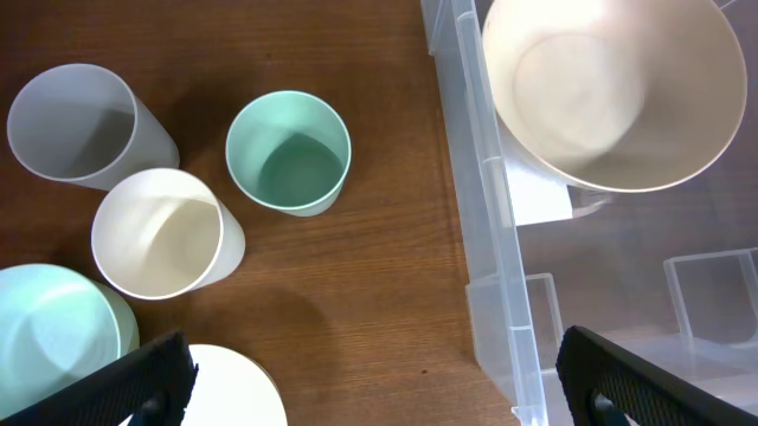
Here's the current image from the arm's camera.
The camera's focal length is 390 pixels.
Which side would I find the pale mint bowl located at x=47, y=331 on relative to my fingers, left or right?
Left, no doubt.
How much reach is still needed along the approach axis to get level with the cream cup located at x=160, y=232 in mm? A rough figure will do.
Still 176 mm.
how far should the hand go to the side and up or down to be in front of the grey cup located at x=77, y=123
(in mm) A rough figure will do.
Move 218 mm left and 10 mm up to align with the grey cup located at x=77, y=123.
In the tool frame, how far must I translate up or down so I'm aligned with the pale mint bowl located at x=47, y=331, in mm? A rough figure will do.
In the tool frame, the vertical correction needed to align with the pale mint bowl located at x=47, y=331 is 133 mm down.
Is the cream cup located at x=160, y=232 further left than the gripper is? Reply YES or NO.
YES
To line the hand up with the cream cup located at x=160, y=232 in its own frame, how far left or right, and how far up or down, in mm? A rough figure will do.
The alignment correction needed for the cream cup located at x=160, y=232 in the end effector's frame is 162 mm left and 64 mm down.
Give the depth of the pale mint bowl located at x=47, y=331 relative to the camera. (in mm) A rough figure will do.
Around 286 mm.
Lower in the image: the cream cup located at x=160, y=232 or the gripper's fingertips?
In the image, the gripper's fingertips appear lower than the cream cup located at x=160, y=232.
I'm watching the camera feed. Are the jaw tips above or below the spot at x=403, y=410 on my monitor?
The jaw tips appear above the spot at x=403, y=410 in the photo.
